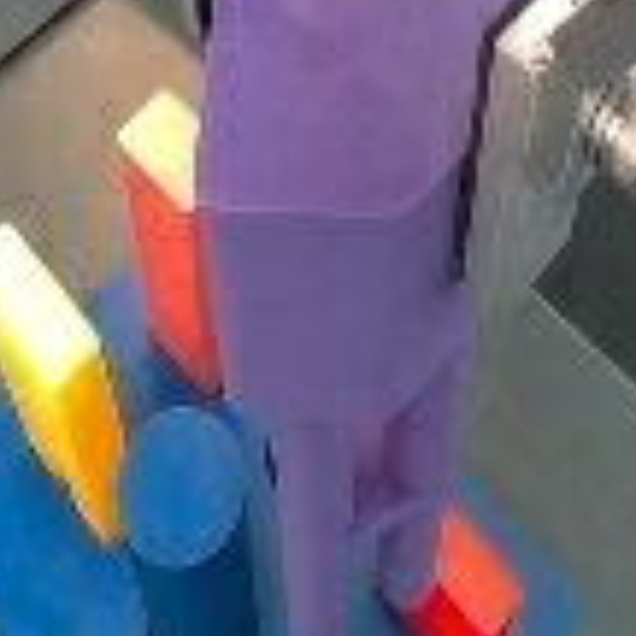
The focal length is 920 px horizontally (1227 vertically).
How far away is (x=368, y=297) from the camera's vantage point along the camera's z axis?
0.122 meters

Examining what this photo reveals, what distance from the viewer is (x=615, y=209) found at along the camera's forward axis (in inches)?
17.44

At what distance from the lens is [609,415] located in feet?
1.524

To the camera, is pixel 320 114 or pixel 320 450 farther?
pixel 320 450

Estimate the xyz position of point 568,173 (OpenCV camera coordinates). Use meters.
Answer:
(0.031, -0.014, 0.115)

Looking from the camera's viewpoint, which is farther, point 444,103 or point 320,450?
point 320,450

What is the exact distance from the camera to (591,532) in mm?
439

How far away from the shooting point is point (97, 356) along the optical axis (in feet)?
1.002

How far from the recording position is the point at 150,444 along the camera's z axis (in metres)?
0.289

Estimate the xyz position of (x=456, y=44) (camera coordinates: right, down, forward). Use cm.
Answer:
(1.9, -2.8, 12.5)

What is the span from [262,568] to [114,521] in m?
0.061

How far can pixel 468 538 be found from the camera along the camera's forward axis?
330 mm

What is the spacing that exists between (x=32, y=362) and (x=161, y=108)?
0.089 metres

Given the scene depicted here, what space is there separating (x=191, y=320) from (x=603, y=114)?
0.916ft

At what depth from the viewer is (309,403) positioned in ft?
0.455

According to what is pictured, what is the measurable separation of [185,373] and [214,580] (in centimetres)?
13.4

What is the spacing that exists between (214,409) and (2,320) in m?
0.119

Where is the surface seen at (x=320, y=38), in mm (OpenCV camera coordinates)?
(0, -29, 125)

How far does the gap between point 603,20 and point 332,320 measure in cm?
4.5

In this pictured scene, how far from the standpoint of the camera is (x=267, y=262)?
0.118 meters
